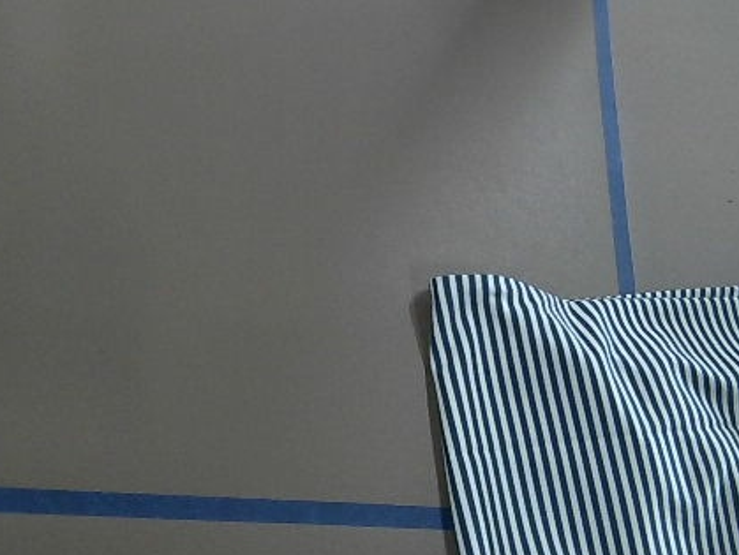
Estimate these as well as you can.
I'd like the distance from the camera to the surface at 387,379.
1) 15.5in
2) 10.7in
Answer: 1
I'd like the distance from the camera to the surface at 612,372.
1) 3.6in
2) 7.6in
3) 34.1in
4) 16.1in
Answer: 4
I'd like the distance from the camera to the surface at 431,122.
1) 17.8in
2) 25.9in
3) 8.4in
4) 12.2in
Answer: 1
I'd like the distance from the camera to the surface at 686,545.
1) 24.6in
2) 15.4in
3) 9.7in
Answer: 2
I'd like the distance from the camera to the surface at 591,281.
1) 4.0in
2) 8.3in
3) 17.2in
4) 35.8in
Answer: 3
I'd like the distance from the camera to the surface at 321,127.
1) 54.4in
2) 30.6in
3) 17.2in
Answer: 3
